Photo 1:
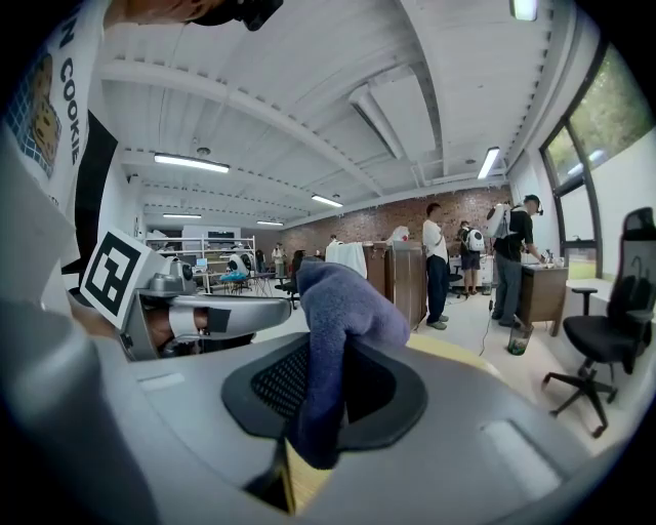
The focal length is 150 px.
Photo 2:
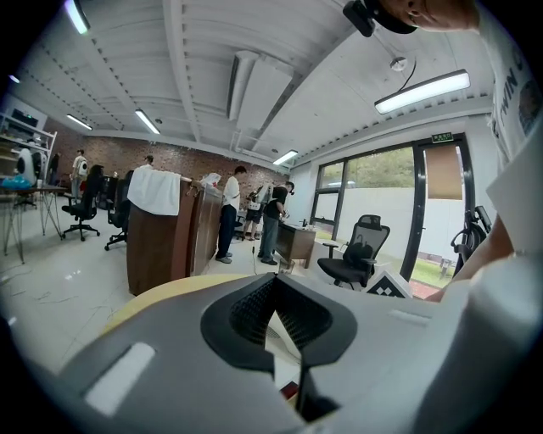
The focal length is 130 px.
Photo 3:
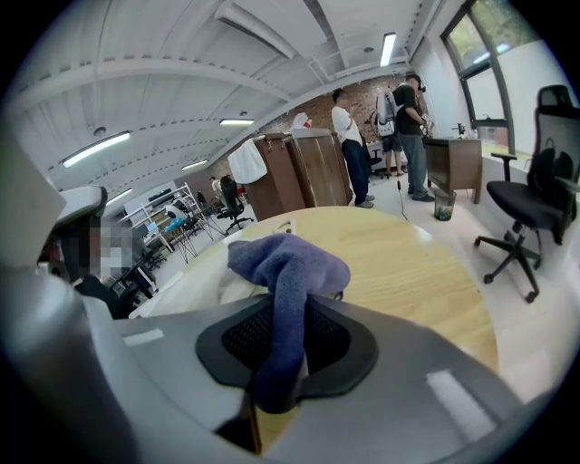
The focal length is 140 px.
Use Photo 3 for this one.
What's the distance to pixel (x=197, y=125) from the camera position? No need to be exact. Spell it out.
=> nine feet
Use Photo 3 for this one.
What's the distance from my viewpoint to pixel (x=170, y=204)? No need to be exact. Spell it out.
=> six feet
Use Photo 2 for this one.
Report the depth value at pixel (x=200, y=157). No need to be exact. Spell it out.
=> twelve feet
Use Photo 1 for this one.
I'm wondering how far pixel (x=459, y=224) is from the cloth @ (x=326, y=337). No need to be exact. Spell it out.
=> fourteen feet
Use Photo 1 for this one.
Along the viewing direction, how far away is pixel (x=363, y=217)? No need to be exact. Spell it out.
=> sixteen feet
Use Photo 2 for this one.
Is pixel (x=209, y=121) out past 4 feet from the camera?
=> yes
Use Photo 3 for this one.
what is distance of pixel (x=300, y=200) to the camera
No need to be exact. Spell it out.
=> three feet
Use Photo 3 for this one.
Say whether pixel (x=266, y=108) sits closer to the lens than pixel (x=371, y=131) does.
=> no
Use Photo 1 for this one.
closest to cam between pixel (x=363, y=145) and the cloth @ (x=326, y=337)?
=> the cloth @ (x=326, y=337)
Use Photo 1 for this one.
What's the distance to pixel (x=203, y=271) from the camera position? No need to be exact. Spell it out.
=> twelve feet
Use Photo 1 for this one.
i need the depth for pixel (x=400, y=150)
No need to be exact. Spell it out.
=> seven feet
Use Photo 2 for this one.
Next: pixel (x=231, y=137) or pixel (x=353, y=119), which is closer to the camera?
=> pixel (x=353, y=119)
